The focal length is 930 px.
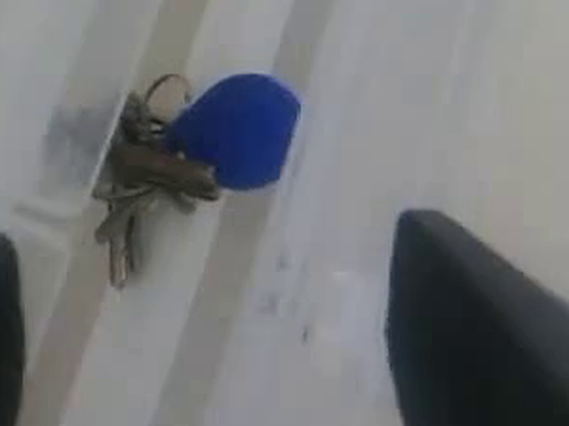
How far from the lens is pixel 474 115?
0.31 m

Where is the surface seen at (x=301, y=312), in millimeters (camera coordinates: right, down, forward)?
(5, 33, 321)

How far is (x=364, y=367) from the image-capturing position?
1.003ft

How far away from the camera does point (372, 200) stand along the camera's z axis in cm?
31.9

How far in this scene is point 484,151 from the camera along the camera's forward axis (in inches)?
12.05

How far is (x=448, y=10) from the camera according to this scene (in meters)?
0.33

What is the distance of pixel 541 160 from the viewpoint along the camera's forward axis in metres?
0.30

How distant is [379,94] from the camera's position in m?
0.33

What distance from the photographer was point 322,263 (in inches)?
12.66

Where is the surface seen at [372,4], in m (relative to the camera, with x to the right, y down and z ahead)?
(0.032, -0.075, 0.339)

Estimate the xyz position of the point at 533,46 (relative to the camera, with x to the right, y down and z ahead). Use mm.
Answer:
(80, -54, 308)

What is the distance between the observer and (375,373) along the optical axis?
0.30 metres

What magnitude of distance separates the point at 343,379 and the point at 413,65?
0.352ft
